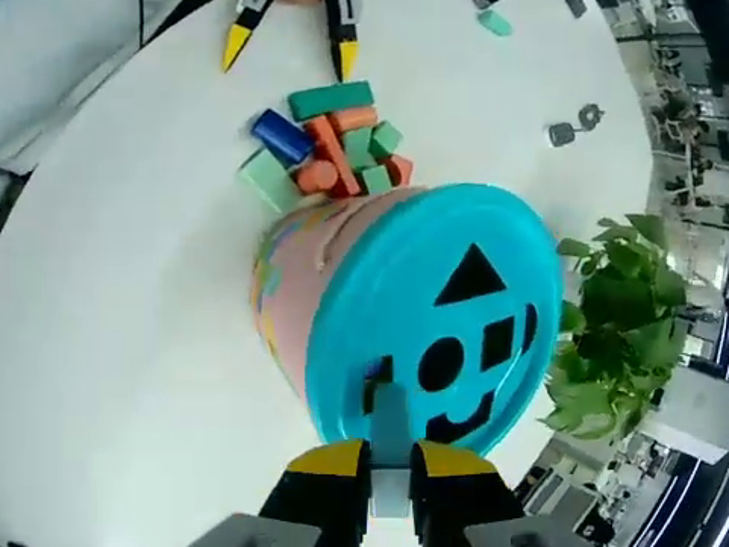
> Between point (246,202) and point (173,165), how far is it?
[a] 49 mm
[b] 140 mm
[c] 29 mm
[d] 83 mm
d
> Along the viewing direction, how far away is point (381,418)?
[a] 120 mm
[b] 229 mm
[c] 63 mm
a
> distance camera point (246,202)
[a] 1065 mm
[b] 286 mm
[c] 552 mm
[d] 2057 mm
b
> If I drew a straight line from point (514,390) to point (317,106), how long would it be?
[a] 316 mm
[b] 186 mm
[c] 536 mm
a
